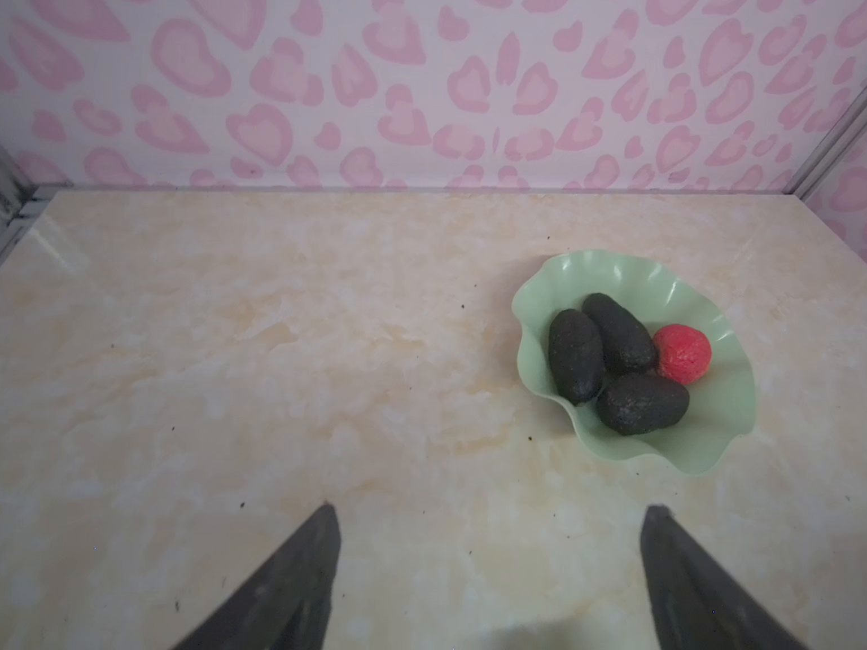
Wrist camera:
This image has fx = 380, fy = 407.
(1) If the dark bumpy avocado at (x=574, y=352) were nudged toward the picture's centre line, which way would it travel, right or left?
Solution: left
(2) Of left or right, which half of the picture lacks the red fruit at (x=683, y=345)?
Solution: left
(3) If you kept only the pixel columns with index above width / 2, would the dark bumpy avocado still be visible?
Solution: yes
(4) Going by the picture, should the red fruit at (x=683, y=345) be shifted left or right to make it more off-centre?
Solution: right
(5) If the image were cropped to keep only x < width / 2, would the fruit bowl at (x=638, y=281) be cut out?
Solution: yes
